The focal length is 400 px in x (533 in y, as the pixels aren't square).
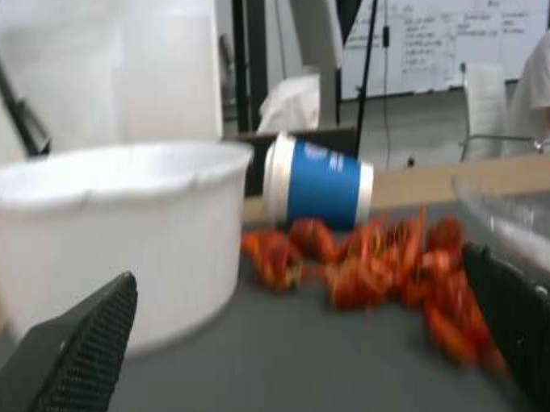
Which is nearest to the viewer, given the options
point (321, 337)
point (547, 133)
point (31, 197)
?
point (31, 197)

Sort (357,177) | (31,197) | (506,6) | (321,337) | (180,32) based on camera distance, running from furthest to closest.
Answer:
(506,6) > (180,32) > (357,177) > (321,337) > (31,197)

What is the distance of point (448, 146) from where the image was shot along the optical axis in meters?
2.861

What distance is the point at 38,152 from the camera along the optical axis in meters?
0.568

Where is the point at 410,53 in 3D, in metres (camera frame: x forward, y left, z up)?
(2.549, -0.858, 0.720)

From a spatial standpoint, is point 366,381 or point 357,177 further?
point 357,177

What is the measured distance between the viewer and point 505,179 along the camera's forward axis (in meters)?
0.679

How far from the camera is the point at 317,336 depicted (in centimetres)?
28.3

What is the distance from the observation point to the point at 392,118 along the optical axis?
276.5 cm

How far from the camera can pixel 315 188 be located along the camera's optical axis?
1.497 feet

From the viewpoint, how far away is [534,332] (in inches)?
3.55

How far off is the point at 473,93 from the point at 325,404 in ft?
6.806

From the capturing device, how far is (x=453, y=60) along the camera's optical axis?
8.482 feet

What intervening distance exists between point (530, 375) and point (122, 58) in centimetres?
72.1

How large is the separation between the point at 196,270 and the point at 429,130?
9.235 feet

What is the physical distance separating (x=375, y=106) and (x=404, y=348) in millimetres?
2600

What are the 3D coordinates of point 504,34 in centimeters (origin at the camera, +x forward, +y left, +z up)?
(259.0, -146.8, 82.3)

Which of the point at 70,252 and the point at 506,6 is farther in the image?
the point at 506,6

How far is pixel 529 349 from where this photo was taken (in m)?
0.092

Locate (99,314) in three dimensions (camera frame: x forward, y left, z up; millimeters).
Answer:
(95, 43, -20)

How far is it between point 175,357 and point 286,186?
228 mm

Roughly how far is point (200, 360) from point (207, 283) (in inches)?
1.80

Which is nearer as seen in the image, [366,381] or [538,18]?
[366,381]
